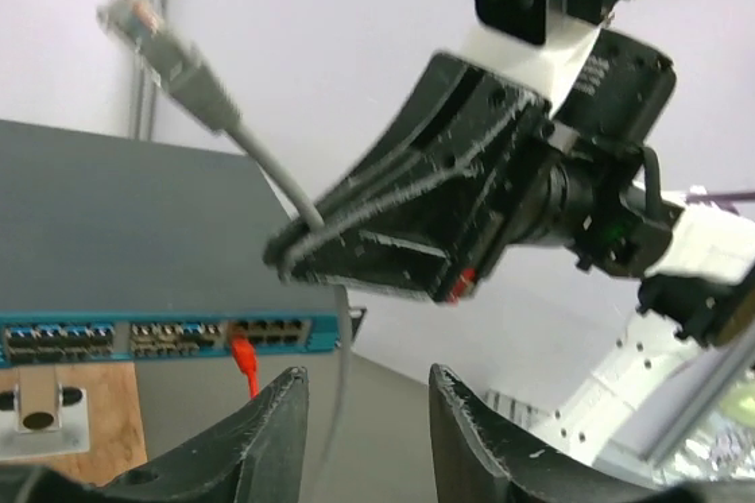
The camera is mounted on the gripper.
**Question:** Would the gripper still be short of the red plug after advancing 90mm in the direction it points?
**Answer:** Yes.

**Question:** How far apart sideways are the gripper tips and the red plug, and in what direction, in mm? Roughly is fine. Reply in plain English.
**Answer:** Probably 86mm left.

